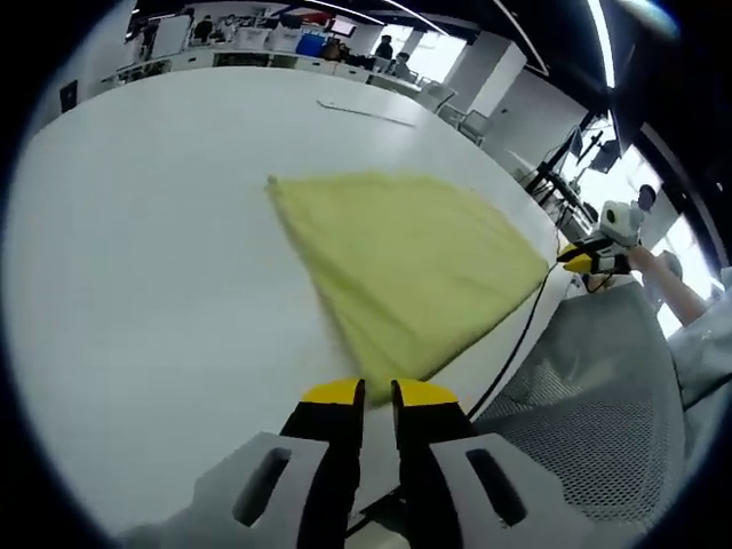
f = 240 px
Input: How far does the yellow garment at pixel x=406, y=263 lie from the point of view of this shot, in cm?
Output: ~21.0 centimeters
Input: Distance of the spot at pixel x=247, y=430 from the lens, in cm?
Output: ~9.1 centimeters
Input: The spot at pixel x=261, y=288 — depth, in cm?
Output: ~14.3 centimeters
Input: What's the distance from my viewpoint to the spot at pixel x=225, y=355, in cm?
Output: ~11.0 centimeters
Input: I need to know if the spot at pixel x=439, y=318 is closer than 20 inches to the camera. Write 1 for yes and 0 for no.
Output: 1
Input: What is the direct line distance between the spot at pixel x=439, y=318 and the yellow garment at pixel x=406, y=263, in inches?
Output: ~2.2 inches
